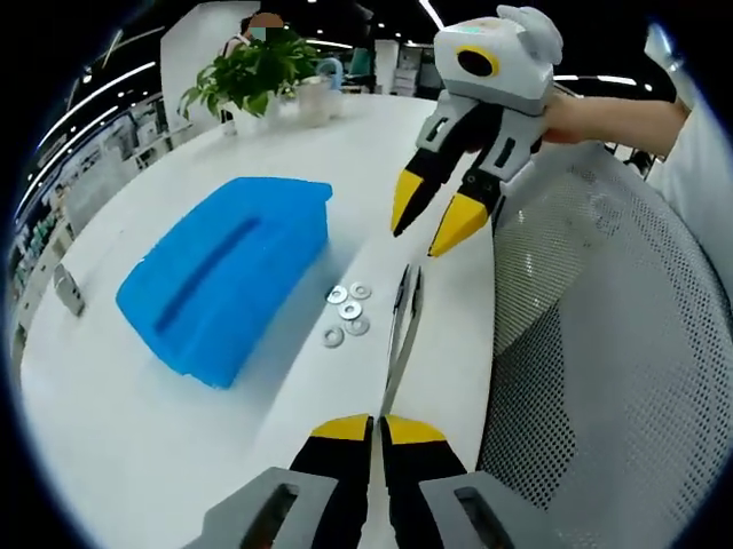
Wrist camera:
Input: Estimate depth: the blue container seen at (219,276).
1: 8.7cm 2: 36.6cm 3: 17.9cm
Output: 3
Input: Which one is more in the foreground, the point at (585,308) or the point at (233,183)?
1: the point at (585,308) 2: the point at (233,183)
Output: 1
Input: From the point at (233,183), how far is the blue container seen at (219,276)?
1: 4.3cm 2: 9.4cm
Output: 2
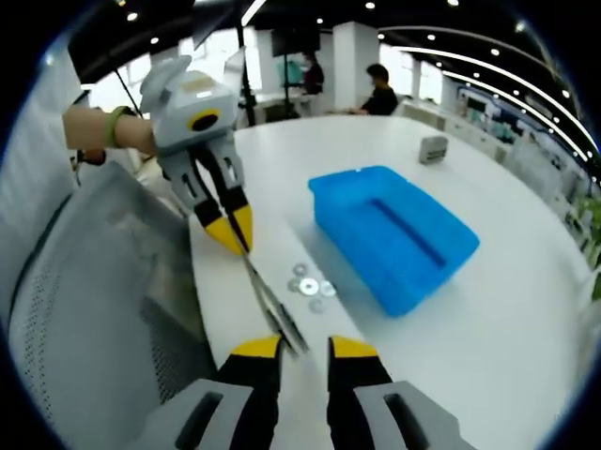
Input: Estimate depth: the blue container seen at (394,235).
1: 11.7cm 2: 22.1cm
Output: 2
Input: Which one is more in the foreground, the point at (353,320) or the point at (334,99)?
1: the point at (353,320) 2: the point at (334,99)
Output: 1
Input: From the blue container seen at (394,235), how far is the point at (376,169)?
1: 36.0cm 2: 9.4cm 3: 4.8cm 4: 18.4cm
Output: 2
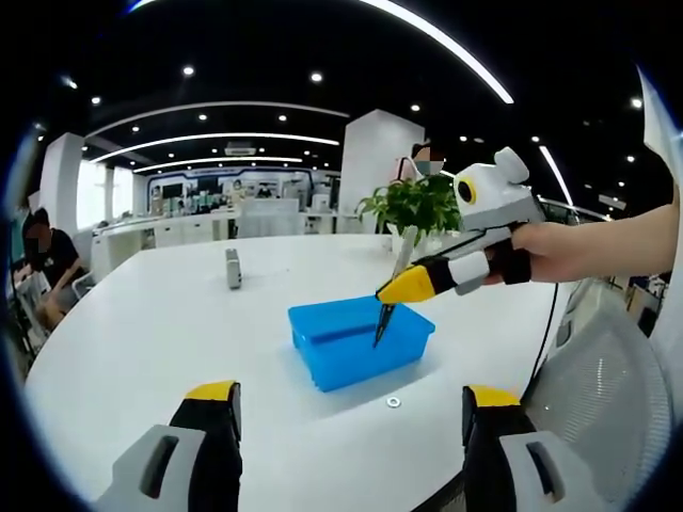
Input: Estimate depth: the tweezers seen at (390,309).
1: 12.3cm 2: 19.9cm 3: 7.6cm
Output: 2
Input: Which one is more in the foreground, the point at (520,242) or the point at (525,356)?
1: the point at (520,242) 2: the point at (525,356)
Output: 1
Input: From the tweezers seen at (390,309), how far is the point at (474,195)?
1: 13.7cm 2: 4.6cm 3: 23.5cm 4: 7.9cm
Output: 1
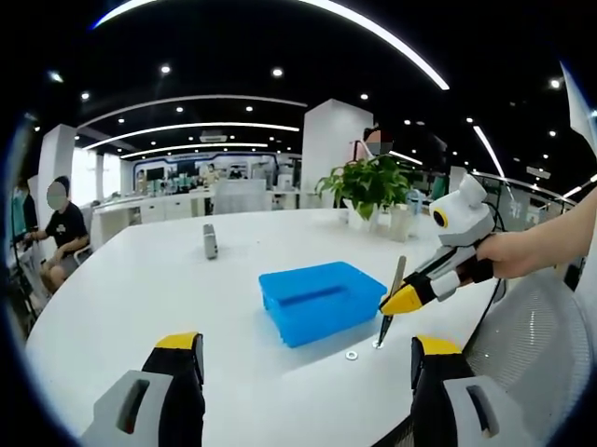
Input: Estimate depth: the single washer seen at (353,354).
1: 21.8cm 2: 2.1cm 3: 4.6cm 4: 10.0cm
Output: 1
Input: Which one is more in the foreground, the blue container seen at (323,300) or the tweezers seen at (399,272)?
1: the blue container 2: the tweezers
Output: 2
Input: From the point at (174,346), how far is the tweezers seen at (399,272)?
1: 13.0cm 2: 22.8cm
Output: 2
